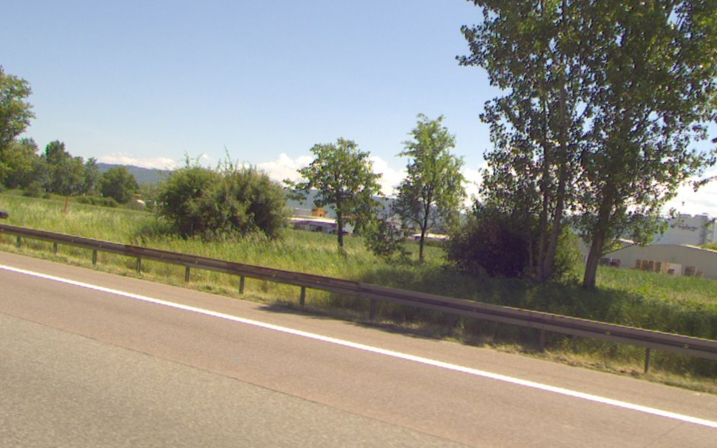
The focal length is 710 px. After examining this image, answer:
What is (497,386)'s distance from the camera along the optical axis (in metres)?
9.10

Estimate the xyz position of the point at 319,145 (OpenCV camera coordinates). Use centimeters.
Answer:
(-126, -254, 2437)

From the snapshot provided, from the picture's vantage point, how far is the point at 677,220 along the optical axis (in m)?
17.6

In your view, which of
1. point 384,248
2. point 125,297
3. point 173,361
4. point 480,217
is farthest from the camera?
point 384,248

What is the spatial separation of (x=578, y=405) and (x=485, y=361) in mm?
3066

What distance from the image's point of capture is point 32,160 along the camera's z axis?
3763 cm

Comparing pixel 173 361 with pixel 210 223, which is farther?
pixel 210 223

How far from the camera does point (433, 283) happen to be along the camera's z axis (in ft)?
61.0

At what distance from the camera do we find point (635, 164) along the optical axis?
16.3 metres

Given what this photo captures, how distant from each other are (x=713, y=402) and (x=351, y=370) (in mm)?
5280

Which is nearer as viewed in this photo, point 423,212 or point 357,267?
point 357,267

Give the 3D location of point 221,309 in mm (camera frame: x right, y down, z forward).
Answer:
(-2715, 1647, 14458)

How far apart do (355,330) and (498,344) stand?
9.79 feet

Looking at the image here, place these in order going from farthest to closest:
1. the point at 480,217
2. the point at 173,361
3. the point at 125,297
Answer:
the point at 480,217, the point at 125,297, the point at 173,361

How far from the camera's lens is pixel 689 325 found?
14.7 meters

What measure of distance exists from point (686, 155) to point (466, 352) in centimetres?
932

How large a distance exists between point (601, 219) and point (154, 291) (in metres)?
11.5

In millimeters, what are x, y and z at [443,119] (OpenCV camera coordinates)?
(2863, -3327, 23531)

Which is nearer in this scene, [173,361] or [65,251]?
[173,361]

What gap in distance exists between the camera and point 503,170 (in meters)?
19.8

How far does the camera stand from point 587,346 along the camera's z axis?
14.4 metres

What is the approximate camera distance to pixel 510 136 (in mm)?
20142

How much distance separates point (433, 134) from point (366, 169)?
9.12 ft
